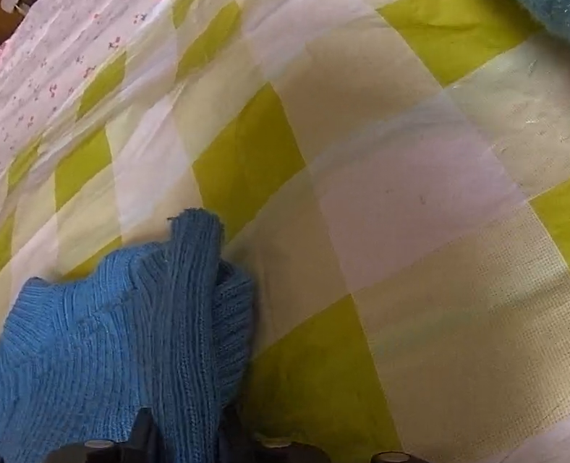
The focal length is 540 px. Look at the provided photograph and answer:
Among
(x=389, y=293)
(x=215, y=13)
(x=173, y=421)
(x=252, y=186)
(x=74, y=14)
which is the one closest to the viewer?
(x=173, y=421)

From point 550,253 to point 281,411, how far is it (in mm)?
85

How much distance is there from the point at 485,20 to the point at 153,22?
0.30m

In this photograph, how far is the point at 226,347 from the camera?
0.14m

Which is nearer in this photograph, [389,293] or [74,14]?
[389,293]

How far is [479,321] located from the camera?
0.412ft

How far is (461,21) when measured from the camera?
0.595ft

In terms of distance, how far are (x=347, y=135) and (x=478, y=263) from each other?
0.227ft

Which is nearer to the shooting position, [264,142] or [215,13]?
[264,142]

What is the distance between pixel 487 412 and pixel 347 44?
0.15 meters

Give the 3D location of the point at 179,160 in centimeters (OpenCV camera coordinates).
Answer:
(-5.0, -3.4, 25.4)

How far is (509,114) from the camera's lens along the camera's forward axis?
154 mm

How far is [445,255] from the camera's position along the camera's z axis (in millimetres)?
141

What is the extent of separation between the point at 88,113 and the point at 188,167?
188 millimetres

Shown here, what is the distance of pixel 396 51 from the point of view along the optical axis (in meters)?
0.19

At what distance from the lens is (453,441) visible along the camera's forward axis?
114mm

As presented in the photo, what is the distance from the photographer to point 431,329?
0.13 metres

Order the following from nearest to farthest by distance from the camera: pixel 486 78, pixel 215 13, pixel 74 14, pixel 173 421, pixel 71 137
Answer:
pixel 173 421, pixel 486 78, pixel 215 13, pixel 71 137, pixel 74 14

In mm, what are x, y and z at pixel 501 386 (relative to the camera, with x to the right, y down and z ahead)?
(51, 34, 114)

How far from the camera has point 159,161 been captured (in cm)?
26.5

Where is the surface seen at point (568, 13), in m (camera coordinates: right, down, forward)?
(0.076, -0.058, 0.119)

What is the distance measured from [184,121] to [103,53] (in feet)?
0.81

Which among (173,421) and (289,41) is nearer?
(173,421)
